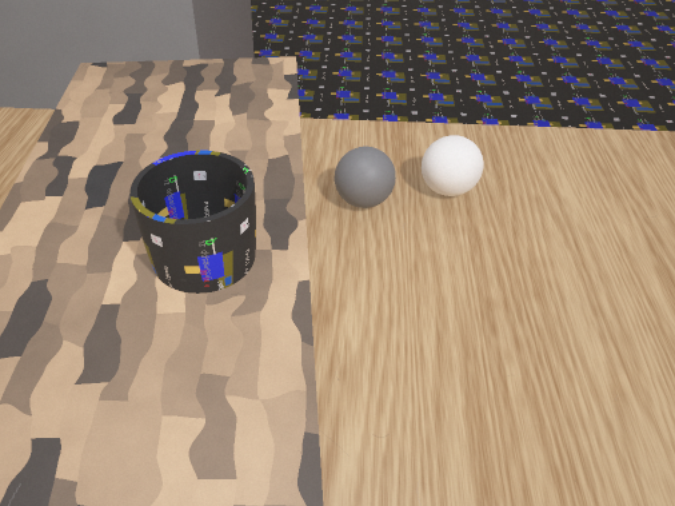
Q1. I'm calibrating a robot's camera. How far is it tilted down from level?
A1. 43°

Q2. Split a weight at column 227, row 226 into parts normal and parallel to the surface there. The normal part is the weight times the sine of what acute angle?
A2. 1°

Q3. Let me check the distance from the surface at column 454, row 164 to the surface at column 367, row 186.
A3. 2.4 inches

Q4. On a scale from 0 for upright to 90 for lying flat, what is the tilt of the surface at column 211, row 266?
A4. 3°

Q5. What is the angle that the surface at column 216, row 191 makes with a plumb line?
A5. 2°

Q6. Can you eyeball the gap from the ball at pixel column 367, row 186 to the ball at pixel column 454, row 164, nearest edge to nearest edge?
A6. 0.9 inches

